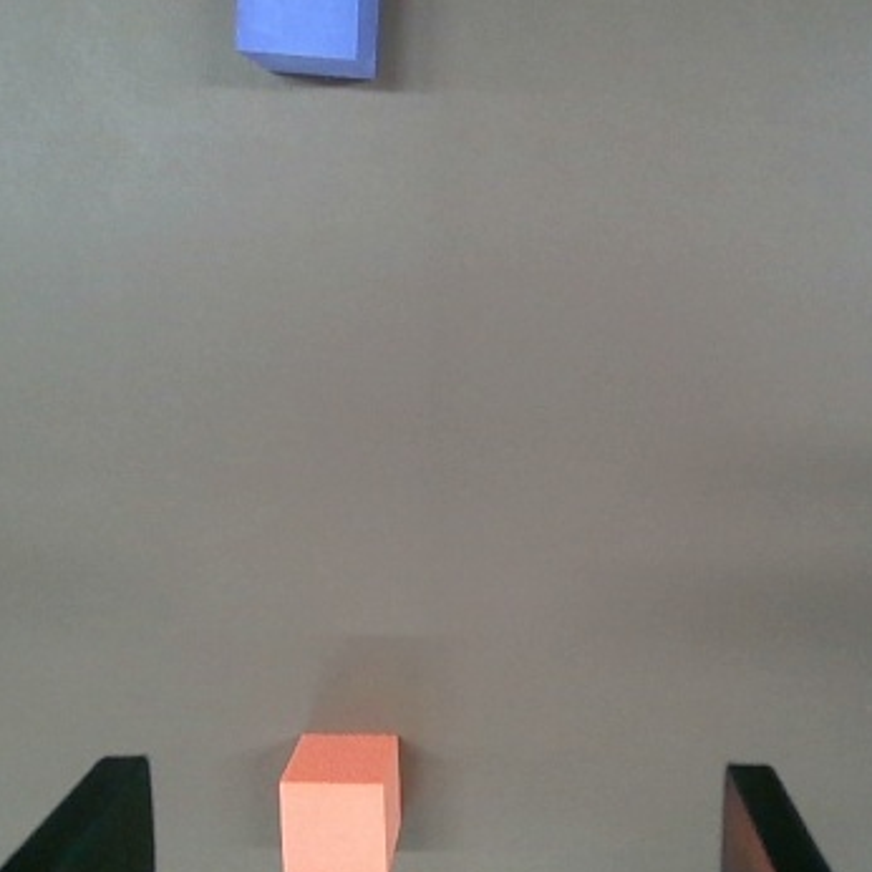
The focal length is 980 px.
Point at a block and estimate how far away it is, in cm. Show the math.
Pixel: (338, 787)
Opposite edges: (281, 807), (399, 807)
Apparent size = 399 - 281 = 118 px
Physical size ≈ 6.8 cm
Distance = focal length × physical size / apparent size = 980 × 6.8 / 118 = 56.5 cm
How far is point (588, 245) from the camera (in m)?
0.548
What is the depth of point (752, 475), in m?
0.572
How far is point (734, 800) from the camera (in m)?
0.143
